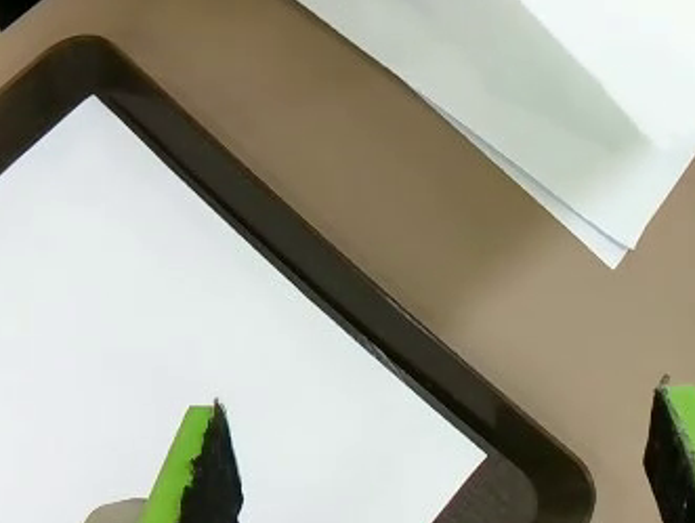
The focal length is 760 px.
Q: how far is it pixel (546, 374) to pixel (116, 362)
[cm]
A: The actual distance between pixel (546, 374) and pixel (116, 362) is close to 23.6 centimetres.
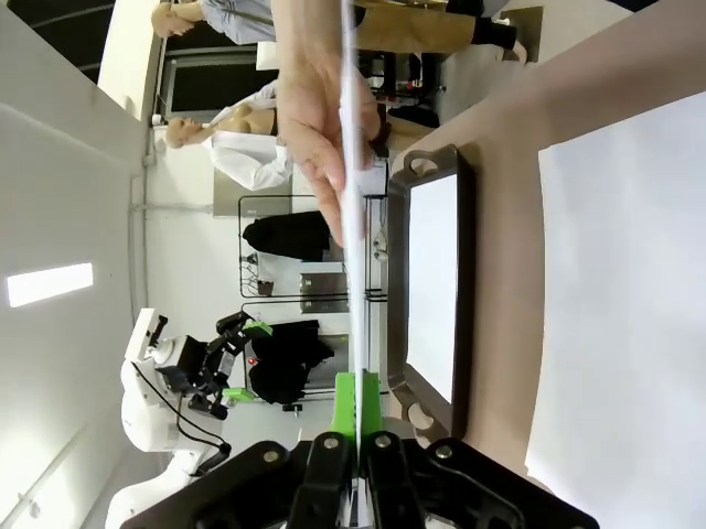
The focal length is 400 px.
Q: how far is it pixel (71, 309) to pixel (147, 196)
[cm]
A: The actual distance between pixel (71, 309) and pixel (147, 196) is close to 197.1 centimetres.
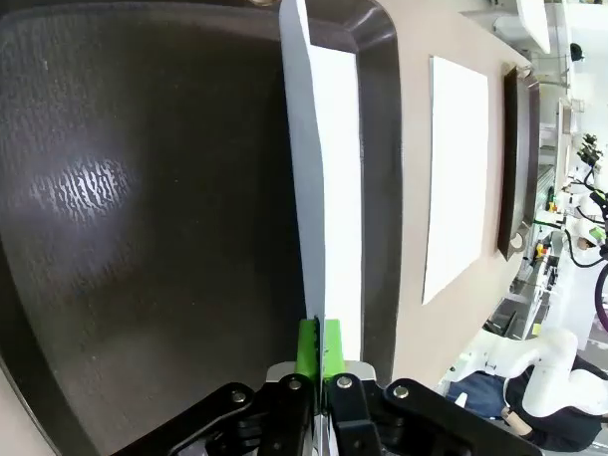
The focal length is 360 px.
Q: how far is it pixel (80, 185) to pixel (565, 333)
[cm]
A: The actual distance between pixel (80, 185) and pixel (565, 333) is close to 112.7 centimetres.
